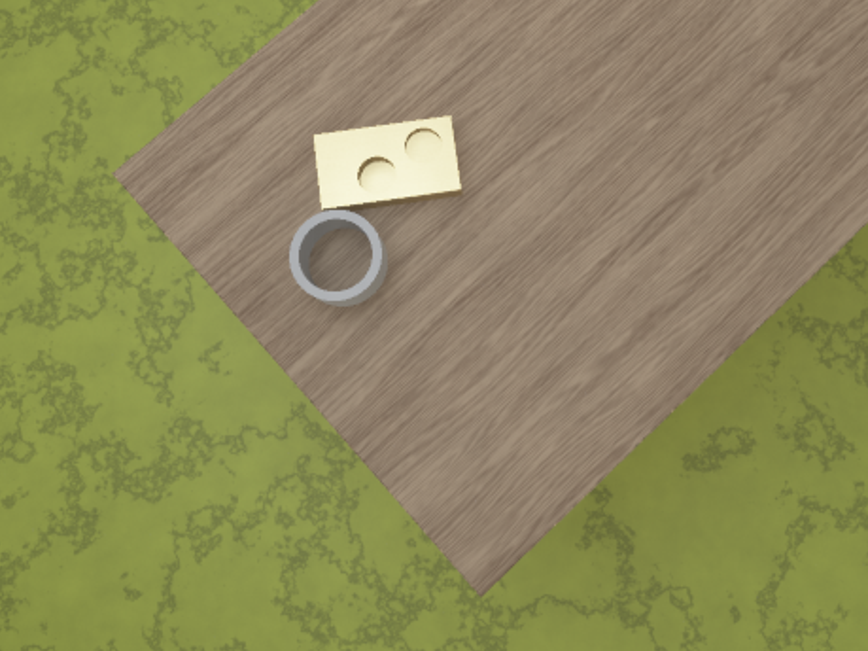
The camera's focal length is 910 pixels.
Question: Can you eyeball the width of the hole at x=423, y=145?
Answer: Approx. 4.0 cm

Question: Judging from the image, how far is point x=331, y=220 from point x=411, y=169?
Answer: Approx. 10.0 cm

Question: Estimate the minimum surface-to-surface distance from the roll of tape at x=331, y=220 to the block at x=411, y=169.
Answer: Approx. 0.7 cm

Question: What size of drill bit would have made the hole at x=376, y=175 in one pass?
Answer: Approx. 4.2 cm

